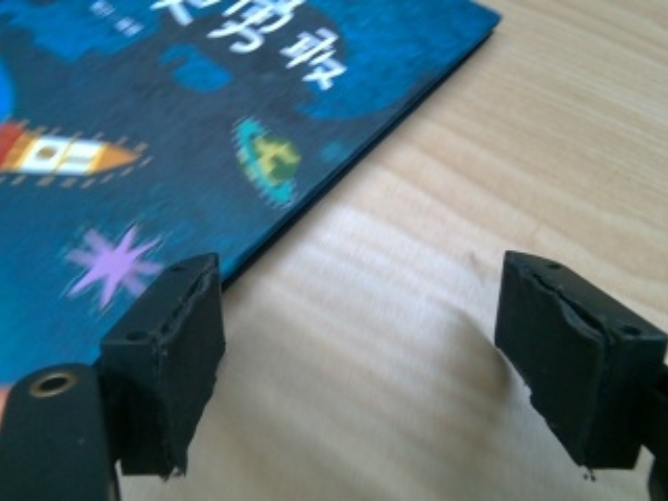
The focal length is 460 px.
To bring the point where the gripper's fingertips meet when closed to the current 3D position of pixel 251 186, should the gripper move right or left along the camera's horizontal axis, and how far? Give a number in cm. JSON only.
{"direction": "left", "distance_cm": 2.7}

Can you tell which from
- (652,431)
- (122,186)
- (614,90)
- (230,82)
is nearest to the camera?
(652,431)

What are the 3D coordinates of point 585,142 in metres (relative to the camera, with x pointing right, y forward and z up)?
(0.077, 0.141, 0.033)

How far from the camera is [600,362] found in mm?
64

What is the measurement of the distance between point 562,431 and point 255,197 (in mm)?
86

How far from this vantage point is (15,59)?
0.131 m

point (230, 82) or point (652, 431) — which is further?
point (230, 82)

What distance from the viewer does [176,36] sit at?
141 mm

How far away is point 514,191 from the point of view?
5.14 inches

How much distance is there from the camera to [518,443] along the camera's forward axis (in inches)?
3.86

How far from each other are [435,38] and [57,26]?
0.123 meters

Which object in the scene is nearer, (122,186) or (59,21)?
(122,186)

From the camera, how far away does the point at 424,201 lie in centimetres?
12.7

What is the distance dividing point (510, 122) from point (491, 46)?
3.6 cm

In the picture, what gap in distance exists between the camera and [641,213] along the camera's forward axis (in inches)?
5.07

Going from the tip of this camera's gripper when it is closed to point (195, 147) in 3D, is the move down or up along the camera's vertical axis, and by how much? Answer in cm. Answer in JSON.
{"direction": "up", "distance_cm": 3.3}

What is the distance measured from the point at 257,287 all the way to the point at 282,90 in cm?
6.0

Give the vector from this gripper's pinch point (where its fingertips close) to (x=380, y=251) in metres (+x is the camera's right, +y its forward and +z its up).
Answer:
(0.006, 0.006, 0.006)

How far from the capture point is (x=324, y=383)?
0.102 meters

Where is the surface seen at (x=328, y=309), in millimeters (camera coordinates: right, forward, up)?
(-1, 110, -14)

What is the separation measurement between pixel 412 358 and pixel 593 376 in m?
0.045

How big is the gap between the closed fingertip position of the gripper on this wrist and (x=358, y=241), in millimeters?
11

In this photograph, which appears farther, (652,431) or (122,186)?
(122,186)

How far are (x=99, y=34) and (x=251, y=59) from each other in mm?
50

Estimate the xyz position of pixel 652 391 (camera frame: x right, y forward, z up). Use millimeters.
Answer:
(44, 63, -19)

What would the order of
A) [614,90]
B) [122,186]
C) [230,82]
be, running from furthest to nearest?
1. [614,90]
2. [230,82]
3. [122,186]

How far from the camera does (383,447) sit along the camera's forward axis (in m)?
0.096
